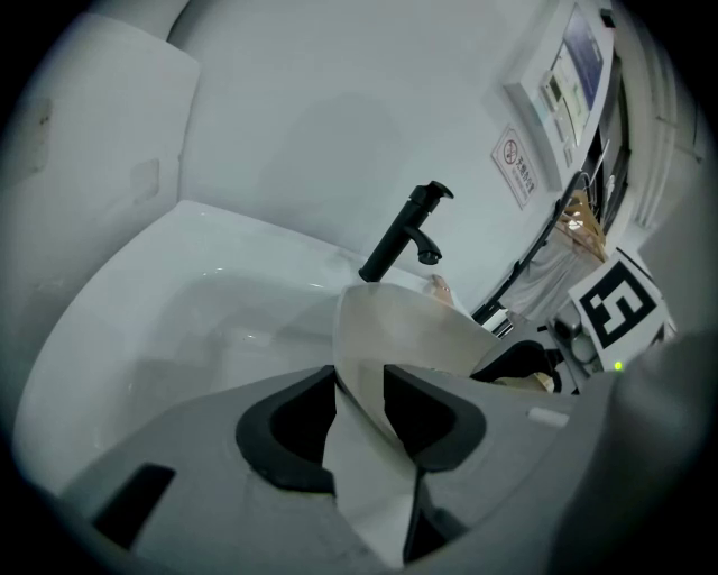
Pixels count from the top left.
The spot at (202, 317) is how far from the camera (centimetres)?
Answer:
13.9 cm.
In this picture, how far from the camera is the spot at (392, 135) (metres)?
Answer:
0.239 m.
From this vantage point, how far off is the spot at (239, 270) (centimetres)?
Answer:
17.9 cm.
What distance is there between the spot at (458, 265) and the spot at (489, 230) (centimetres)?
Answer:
14.1 cm.
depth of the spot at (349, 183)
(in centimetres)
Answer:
27.9 cm.
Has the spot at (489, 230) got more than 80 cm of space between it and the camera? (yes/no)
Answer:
No.
